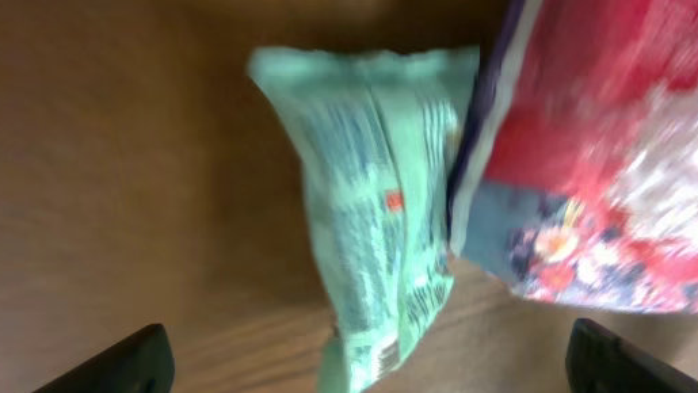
Give the fingertip-relative position of the small teal packet, gripper frame. In centimeters, please.
0.0 to the left, 4.0 up, 4.6 forward
